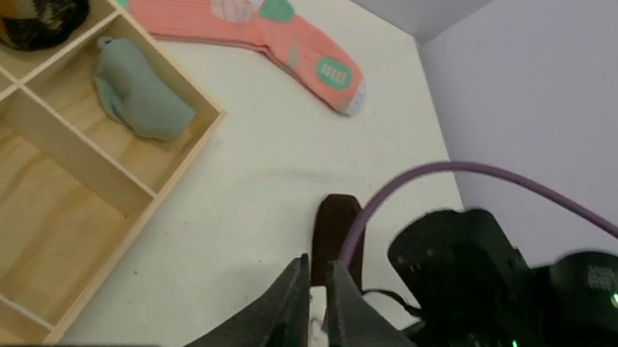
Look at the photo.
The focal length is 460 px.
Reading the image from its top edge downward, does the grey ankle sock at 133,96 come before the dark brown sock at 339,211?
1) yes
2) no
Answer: 1
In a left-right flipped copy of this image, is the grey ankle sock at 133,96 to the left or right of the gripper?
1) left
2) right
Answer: 2
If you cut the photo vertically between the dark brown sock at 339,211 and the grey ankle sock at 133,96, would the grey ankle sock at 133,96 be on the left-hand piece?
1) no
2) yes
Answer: 2
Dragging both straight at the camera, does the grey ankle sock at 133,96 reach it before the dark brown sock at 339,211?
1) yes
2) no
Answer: 1
